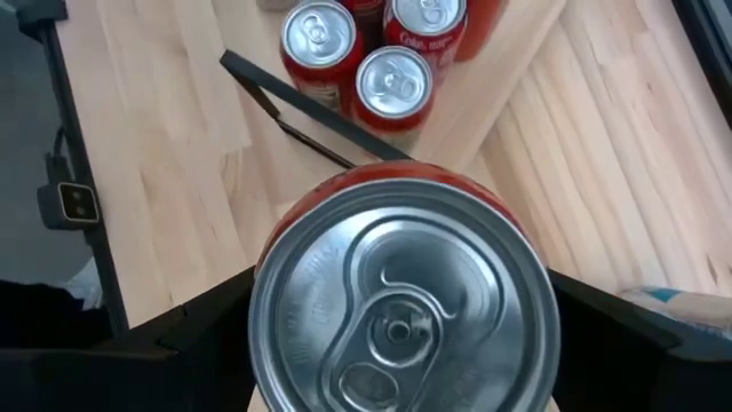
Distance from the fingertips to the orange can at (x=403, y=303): 0.03 metres.
